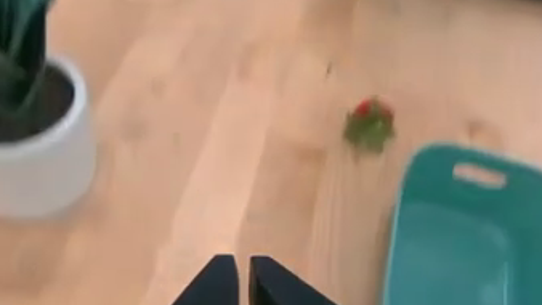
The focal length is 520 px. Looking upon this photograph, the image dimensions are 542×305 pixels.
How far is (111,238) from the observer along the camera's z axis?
13.26 inches

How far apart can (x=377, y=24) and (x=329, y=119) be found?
144 millimetres

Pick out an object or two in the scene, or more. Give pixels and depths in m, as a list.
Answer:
- tub (488, 276): 0.366 m

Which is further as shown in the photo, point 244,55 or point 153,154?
point 244,55

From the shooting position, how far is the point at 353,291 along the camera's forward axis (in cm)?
34.4

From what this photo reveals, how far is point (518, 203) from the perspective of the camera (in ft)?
1.210

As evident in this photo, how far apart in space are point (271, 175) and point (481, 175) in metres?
0.143

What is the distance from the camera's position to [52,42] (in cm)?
44.9

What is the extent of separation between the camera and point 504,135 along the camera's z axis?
461 mm

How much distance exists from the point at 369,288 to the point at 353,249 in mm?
29

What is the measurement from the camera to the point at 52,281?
310 millimetres

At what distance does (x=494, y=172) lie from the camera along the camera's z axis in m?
0.368

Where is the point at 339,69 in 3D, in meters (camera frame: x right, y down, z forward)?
(0.059, -0.073, 0.483)

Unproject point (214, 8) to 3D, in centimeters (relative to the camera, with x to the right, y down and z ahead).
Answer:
(-5.7, -13.8, 51.2)

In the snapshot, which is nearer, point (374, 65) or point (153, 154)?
point (153, 154)

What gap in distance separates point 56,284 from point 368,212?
0.729 ft

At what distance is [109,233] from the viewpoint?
13.36 inches

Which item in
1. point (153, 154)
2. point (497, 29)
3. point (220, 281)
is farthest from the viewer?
point (497, 29)
